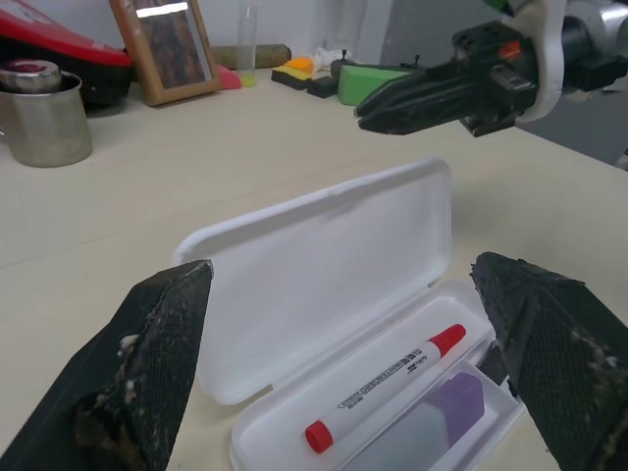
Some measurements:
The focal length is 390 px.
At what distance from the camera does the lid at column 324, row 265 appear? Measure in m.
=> Approximately 0.228 m.
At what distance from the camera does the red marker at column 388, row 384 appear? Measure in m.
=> Approximately 0.233 m.
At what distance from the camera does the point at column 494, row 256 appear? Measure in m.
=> Approximately 0.098 m.
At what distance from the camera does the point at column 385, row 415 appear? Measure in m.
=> Approximately 0.220 m.
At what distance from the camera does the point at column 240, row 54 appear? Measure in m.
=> Approximately 0.669 m.
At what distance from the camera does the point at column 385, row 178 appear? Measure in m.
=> Approximately 0.224 m.
